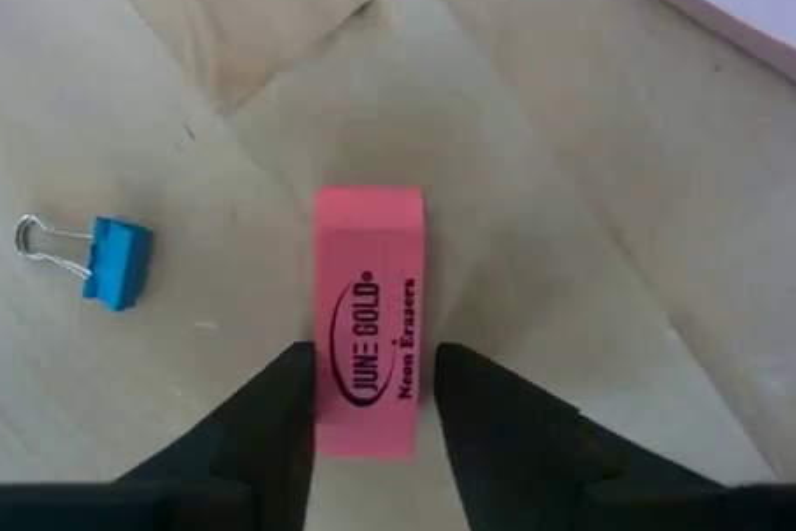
The pink eraser — how much sideways and how much up or down to line up?
left by 0.002 meters, up by 0.013 meters

In the wrist-mounted camera's frame, is an up or a down shift needed to point at the blue binder clip?
up

To center the gripper on the blue binder clip, go left or right?
left

Estimate how far from the lens the pink eraser is.
0.105 meters

